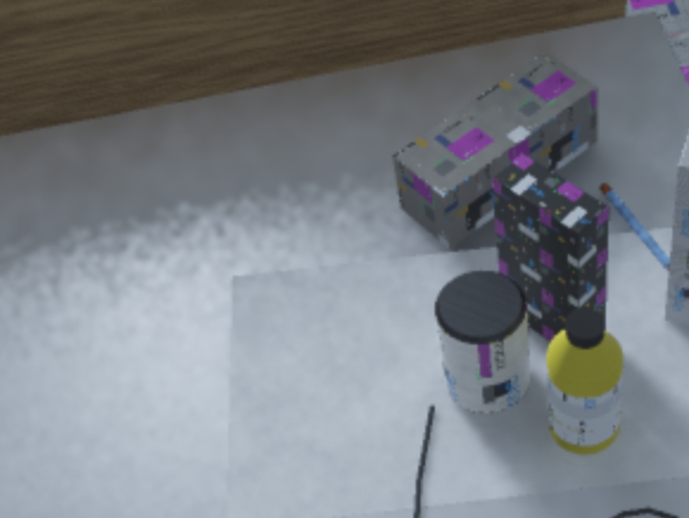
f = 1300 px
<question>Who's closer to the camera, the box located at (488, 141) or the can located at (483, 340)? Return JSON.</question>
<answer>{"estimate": "can"}</answer>
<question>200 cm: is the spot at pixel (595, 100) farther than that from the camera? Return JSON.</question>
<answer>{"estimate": false}</answer>
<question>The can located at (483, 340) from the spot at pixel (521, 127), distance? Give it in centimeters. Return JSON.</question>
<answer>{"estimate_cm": 27}</answer>
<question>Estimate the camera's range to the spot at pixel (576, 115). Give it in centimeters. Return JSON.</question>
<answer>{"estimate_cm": 123}</answer>
